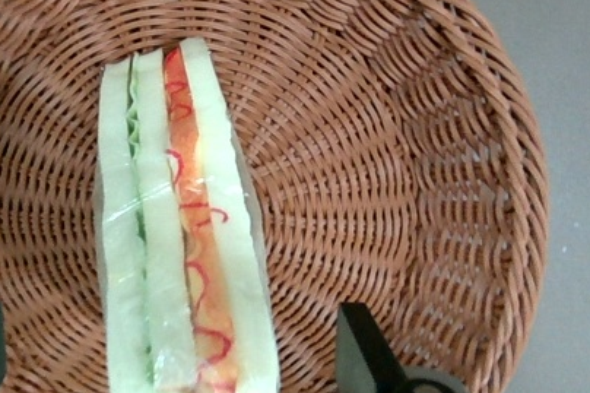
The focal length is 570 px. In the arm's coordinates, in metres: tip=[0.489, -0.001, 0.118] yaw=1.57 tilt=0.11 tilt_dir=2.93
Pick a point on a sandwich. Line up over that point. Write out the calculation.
Sandwich: at (173, 259)
Going straight down, the gripper lands at: (176, 307)
Gap right in the picture ≈ -0.001 m
Gap up in the picture ≈ 0.011 m
Picture right, in the arm's axes = (cos(yaw), sin(yaw)) = (cos(1.57), sin(1.57)) = (0.001, 1.000)
Picture up, in the arm's axes = (-sin(yaw), cos(yaw)) = (-1.000, 0.001)
Move = gap right × picture right + gap up × picture up = -0.001 × (0.001, 1.000) + 0.011 × (-1.000, 0.001) = (-0.011, -0.001) m
Target = tip + move = (0.489, -0.001) + (-0.011, -0.001) = (0.478, -0.002) m
Distance to move = √((-0.011)² + (-0.001)²) = 0.011 m
Lined up to begin with (within 0.02 m)? 0.011 < 0.02, so yes
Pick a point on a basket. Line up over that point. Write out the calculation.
Basket: at (403, 142)
Going straight down, the gripper lands at: (176, 307)
Gap right in the picture ≈ 0.104 m
Gap up in the picture ≈ 0.040 m
Picture right, in the arm's axes = (cos(yaw), sin(yaw)) = (cos(1.57), sin(1.57)) = (0.001, 1.000)
Picture up, in the arm's axes = (-sin(yaw), cos(yaw)) = (-1.000, 0.001)
Move = gap right × picture right + gap up × picture up = 0.104 × (0.001, 1.000) + 0.040 × (-1.000, 0.001) = (-0.040, 0.104) m
Target = tip + move = (0.489, -0.001) + (-0.040, 0.104) = (0.449, 0.103) m
Distance to move = √((-0.040)² + 0.104²) = 0.111 m
Lined up to begin with (within 0.02 m)? 0.111 ≥ 0.02, so no
